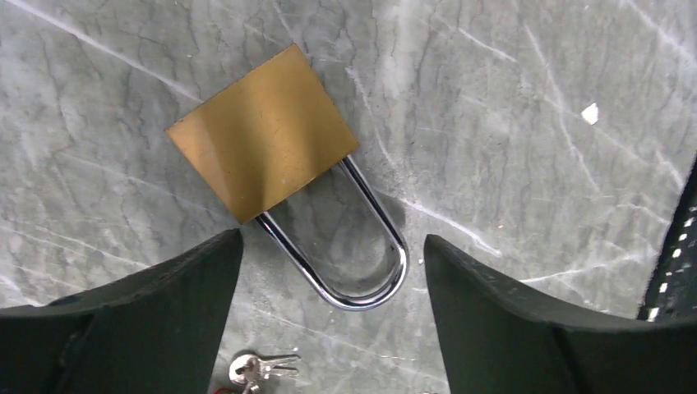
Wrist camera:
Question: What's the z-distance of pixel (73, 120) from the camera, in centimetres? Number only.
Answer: 13.1

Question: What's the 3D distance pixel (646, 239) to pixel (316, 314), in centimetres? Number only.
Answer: 19.0

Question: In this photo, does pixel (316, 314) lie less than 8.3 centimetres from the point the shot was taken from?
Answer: no

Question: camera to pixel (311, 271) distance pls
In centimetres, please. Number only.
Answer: 16.3

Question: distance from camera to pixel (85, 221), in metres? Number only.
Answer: 0.141

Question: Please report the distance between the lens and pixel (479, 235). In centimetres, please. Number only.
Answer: 17.7

